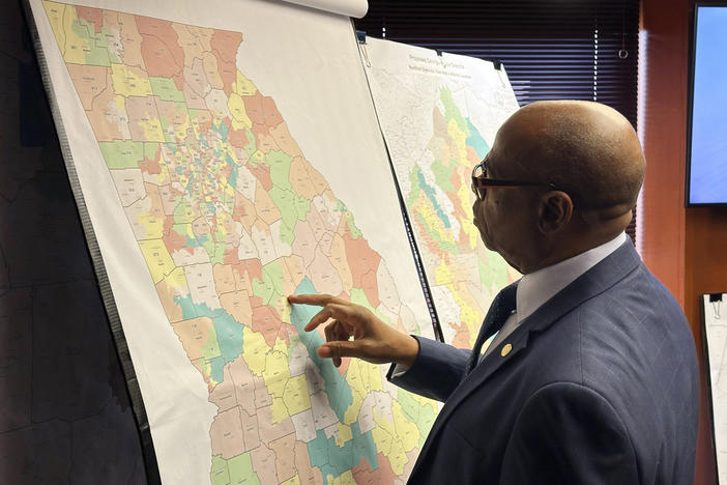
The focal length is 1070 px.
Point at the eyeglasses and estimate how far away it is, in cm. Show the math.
Location: (502, 182)
Edge pixels: (472, 178), (555, 188)
Size in the image = sqrt((555 - 472)**2 + (188 - 178)**2) = 84 px
Physical size ~ 12.5 cm
Depth = focal length * physical size / size in the image = 1070 * 12.5 / 84 = 159.2 cm
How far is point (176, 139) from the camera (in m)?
1.629
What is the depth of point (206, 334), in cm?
157.3
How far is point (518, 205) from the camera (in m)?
1.533
